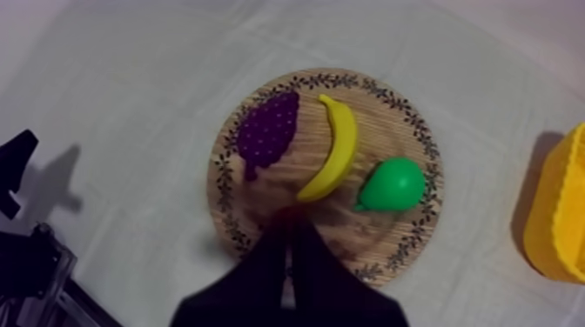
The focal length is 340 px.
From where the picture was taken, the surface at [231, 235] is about 40.9 cm away.
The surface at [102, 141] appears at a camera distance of 45.9 cm.
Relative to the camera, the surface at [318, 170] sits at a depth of 43.7 cm.
